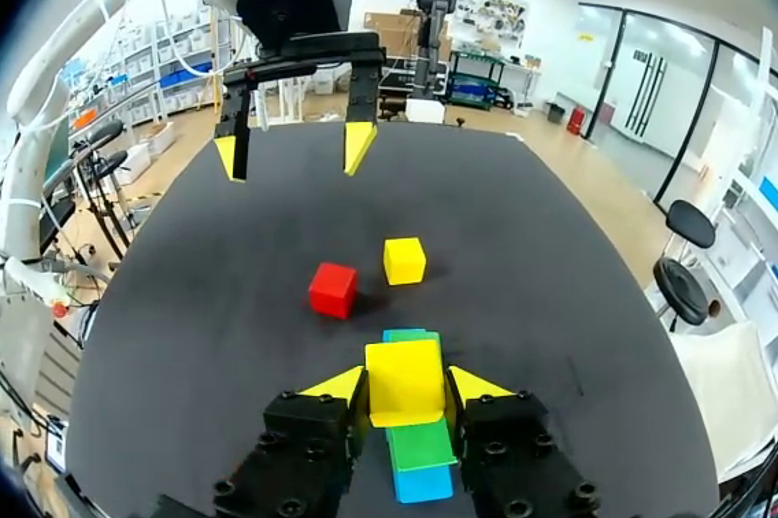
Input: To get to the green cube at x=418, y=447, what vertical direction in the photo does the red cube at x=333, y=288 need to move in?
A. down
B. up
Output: A
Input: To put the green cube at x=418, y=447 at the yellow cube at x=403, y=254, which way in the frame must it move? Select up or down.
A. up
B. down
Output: A
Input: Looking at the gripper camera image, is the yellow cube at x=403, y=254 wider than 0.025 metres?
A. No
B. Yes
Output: B
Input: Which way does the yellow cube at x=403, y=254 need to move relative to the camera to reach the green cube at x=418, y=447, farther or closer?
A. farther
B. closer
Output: B
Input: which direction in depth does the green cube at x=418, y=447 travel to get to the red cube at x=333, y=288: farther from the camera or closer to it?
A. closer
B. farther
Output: B
